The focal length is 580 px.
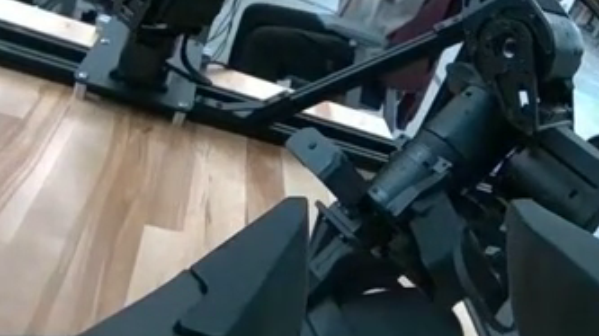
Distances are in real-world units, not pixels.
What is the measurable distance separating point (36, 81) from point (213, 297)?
0.650 metres

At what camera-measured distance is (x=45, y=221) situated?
1.591 feet

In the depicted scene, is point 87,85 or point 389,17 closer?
point 87,85

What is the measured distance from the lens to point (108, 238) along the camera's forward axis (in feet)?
1.618

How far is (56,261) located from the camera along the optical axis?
0.455 m

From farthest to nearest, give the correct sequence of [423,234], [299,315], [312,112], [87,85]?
[312,112] > [87,85] > [423,234] > [299,315]

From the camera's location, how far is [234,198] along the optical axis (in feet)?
1.975

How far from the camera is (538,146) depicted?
0.372 meters

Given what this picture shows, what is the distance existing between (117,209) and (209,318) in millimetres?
485

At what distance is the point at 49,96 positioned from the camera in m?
0.636

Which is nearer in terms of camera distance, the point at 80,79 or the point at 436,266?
the point at 436,266

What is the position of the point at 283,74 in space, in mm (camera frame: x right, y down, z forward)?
(-52, -328, 2038)

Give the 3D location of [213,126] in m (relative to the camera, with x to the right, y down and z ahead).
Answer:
(-0.101, -0.050, 0.709)

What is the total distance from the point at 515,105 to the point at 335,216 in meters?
0.139

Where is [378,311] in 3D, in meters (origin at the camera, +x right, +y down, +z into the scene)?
(0.057, 0.101, 0.414)

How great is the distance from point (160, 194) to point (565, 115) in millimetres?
367

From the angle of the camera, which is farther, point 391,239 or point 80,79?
point 80,79

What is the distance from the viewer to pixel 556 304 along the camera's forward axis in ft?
0.266

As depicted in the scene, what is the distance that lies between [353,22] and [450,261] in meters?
1.774

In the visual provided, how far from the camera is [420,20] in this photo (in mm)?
1993

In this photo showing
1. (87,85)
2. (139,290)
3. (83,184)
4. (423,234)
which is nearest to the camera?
(423,234)

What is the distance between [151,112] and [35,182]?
0.613 feet

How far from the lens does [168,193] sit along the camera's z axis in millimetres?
572
